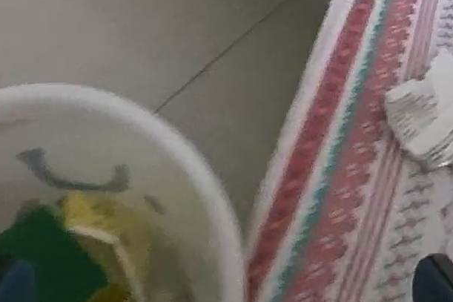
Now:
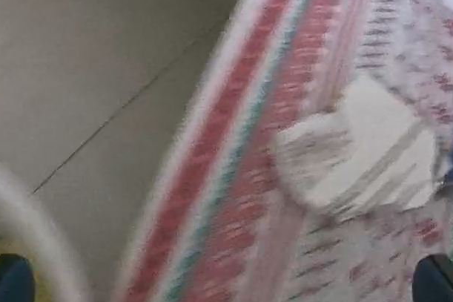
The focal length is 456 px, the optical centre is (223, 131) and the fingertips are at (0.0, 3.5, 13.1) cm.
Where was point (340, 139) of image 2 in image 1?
[430, 102]
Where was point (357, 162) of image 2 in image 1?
[443, 121]
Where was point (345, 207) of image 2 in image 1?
[437, 156]
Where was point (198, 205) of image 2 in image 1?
[324, 148]
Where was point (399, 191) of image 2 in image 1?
out of view
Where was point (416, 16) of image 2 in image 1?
out of view
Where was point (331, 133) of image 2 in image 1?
[423, 96]
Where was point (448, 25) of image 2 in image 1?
out of view
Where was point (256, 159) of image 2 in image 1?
[366, 113]
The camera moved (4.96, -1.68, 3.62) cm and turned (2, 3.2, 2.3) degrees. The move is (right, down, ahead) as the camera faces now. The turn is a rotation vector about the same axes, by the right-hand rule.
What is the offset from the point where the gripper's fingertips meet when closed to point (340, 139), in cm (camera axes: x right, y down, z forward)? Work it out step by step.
In image 1: (430, 102)
Lens distortion: too large to triangulate
Depth by eye ≈ 21.7 cm
Right of the camera = (x - centre x) · depth / focal length = (340 - 223) · 21.7 / 456 = 5.6 cm
Down from the camera = (y - centre y) · depth / focal length = (139 - 131) · 21.7 / 456 = 0.4 cm
From the fingertips = (right, down, depth) - fingertips = (5.6, 0.4, 21.7) - (0.0, 3.5, 13.1) = (5.6, -3.1, 8.6) cm
Between the fingers? no
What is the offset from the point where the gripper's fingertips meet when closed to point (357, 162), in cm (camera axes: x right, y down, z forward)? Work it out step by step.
In image 1: (443, 121)
Lens distortion: too large to triangulate
Depth by eye ≈ 20.9 cm
Right of the camera ≈ 6.4 cm
Down from the camera ≈ 1.4 cm
From the fingertips = (right, down, depth) - fingertips = (6.4, 1.4, 20.9) - (0.0, 3.5, 13.1) = (6.4, -2.1, 7.8) cm
Between the fingers? no
